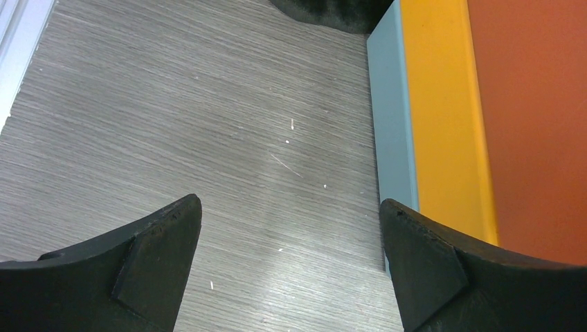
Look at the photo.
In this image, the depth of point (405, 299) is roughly 4.5 inches.
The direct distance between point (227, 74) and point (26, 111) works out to 7.1 inches.
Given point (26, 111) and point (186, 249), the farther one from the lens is point (26, 111).
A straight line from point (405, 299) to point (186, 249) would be 3.6 inches long.
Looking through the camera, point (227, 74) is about 11.2 inches away.
